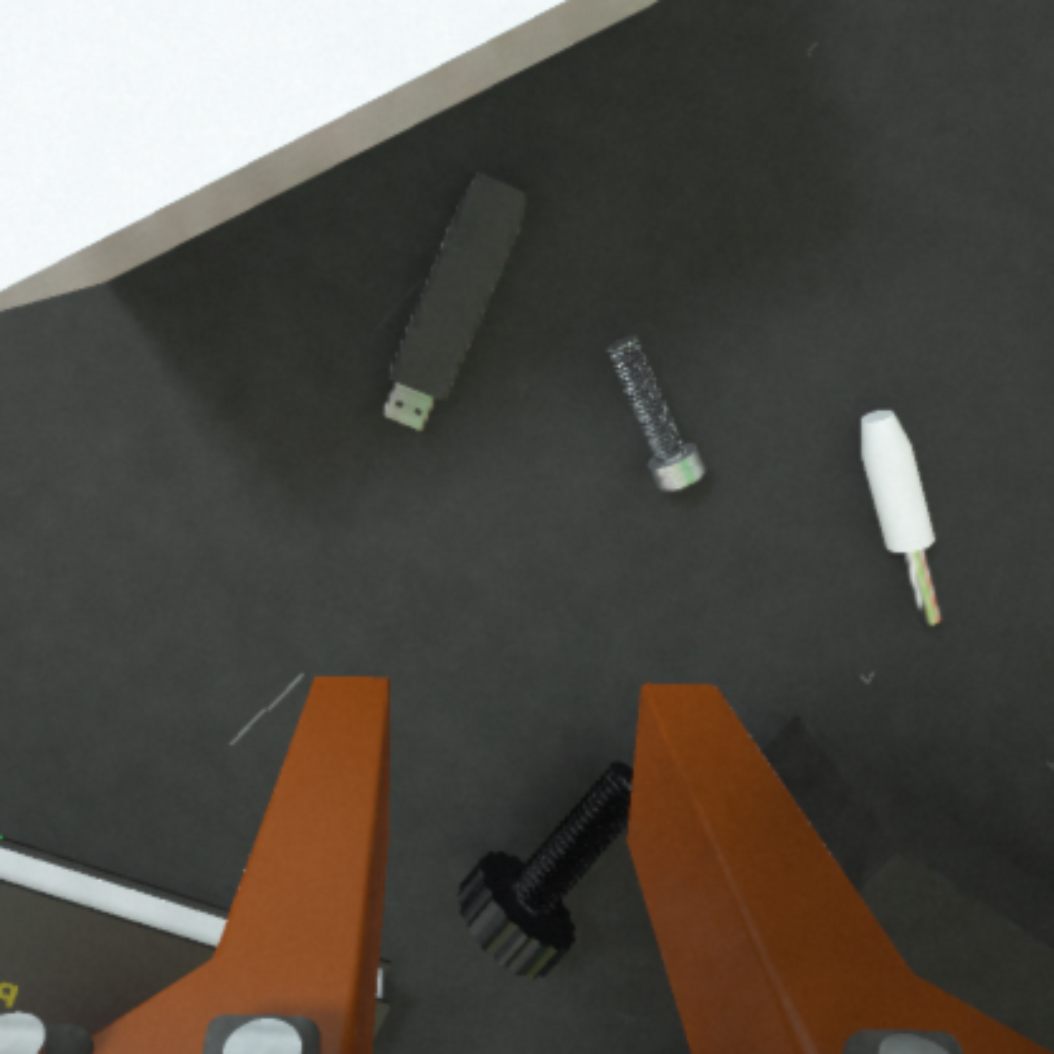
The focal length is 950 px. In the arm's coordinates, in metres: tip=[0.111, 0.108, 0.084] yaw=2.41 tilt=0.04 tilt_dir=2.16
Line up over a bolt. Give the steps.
Bolt: pixel (654, 419)
Spot straight below the gripper: (466, 535)
Offset right in the picture ≈ 0.033 m
Offset up in the picture ≈ 0.025 m
Picture right, in the arm's axes = (cos(yaw), sin(yaw)) = (cos(2.41), sin(2.41)) = (-0.744, 0.668)
Picture up, in the arm's axes = (-sin(yaw), cos(yaw)) = (-0.668, -0.744)
Move = offset right * picture right + offset up * picture up = 0.033 * (-0.744, 0.668) + 0.025 * (-0.668, -0.744) = (-0.041, 0.003) m
Target = tip + move = (0.111, 0.108) + (-0.041, 0.003) = (0.070, 0.111) m
Length of the move = sqrt((-0.041)^2 + 0.003^2) = 0.041 m
Already lined up (within 0.02 m)? 0.041 >= 0.02, so no
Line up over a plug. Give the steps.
Plug: pixel (454, 300)
Spot straight below the gripper: (466, 535)
Offset right in the picture ≈ -0.005 m
Offset up in the picture ≈ 0.046 m
Picture right, in the arm's axes = (cos(yaw), sin(yaw)) = (cos(2.41), sin(2.41)) = (-0.744, 0.668)
Picture up, in the arm's axes = (-sin(yaw), cos(yaw)) = (-0.668, -0.744)
Move = offset right * picture right + offset up * picture up = -0.005 * (-0.744, 0.668) + 0.046 * (-0.668, -0.744) = (-0.027, -0.038) m
Target = tip + move = (0.111, 0.108) + (-0.027, -0.038) = (0.084, 0.070) m
Length of the move = sqrt((-0.027)^2 + (-0.038)^2) = 0.047 m
Already lined up (within 0.02 m)? 0.047 >= 0.02, so no
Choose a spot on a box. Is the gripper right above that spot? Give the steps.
Box: pixel (979, 913)
Spot straight below the gripper: (466, 535)
Offset right in the picture ≈ 0.084 m
Offset up in the picture ≈ -0.051 m
Picture right, in the arm's axes = (cos(yaw), sin(yaw)) = (cos(2.41), sin(2.41)) = (-0.744, 0.668)
Picture up, in the arm's axes = (-sin(yaw), cos(yaw)) = (-0.668, -0.744)
Move = offset right * picture right + offset up * picture up = 0.084 * (-0.744, 0.668) + (-0.051) * (-0.668, -0.744) = (-0.028, 0.094) m
Target = tip + move = (0.111, 0.108) + (-0.028, 0.094) = (0.083, 0.202) m
Length of the move = sqrt((-0.028)^2 + 0.094^2) = 0.098 m
Lined up (within 0.02 m)? 0.098 >= 0.02, so no
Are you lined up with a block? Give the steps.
Block: pixel (148, 31)
Spot straight below the gripper: (466, 535)
Offset right in the picture ≈ -0.039 m
Offset up in the picture ≈ 0.078 m
Picture right, in the arm's axes = (cos(yaw), sin(yaw)) = (cos(2.41), sin(2.41)) = (-0.744, 0.668)
Picture up, in the arm's axes = (-sin(yaw), cos(yaw)) = (-0.668, -0.744)
Move = offset right * picture right + offset up * picture up = -0.039 * (-0.744, 0.668) + 0.078 * (-0.668, -0.744) = (-0.023, -0.084) m
Target = tip + move = (0.111, 0.108) + (-0.023, -0.084) = (0.088, 0.024) m
Length of the move = sqrt((-0.023)^2 + (-0.084)^2) = 0.087 m
Lined up (within 0.02 m)? 0.087 >= 0.02, so no
